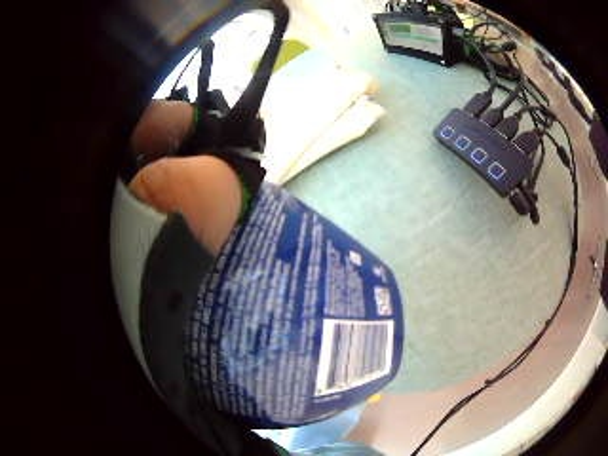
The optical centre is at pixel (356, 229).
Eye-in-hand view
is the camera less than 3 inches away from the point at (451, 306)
No
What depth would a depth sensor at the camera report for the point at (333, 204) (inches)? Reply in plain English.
About 7 inches.
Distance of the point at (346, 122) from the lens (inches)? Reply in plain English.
Looks like 6 inches.
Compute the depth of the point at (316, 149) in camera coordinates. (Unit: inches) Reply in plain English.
7 inches from the camera.
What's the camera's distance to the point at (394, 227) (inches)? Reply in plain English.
Roughly 6 inches.
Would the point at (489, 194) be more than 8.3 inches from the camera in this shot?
No
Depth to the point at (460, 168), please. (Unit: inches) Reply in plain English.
It's 5 inches away.
